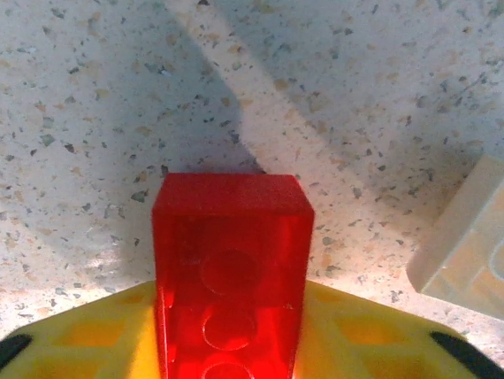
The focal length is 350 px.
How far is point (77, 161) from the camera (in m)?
0.087
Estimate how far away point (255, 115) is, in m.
0.084
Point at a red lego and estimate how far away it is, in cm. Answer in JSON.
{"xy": [233, 232], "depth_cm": 7.1}
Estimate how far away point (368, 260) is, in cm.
9.8
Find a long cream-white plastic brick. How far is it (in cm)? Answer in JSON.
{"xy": [455, 267], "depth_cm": 7.1}
